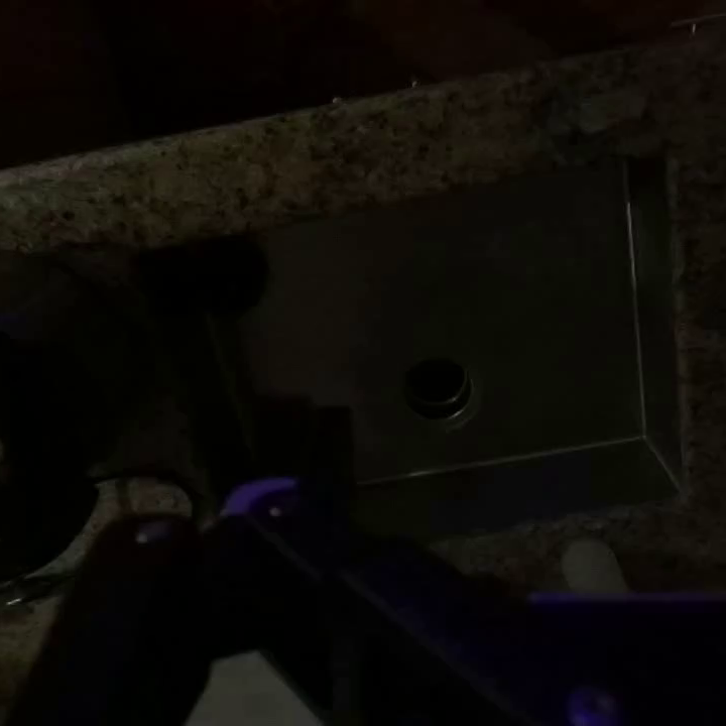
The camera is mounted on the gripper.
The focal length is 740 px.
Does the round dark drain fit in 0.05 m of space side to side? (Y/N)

N

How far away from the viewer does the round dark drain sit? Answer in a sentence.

Looking through the camera, the round dark drain is about 0.952 m away.

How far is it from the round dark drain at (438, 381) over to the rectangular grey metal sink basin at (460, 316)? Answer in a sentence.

The straight-line distance between the round dark drain at (438, 381) and the rectangular grey metal sink basin at (460, 316) is 0.102 m.

